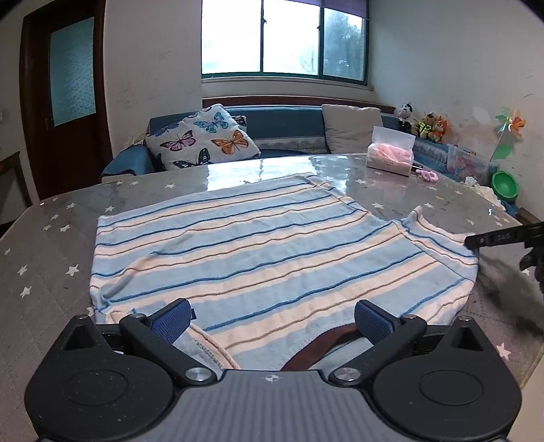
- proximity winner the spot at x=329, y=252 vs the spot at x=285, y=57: the spot at x=329, y=252
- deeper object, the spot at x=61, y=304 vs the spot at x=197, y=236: the spot at x=197, y=236
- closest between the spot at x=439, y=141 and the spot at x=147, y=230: the spot at x=147, y=230
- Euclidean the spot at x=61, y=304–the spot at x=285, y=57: 293.0 cm
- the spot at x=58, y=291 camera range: 22.3 cm
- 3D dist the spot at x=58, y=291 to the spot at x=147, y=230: 15.8 cm
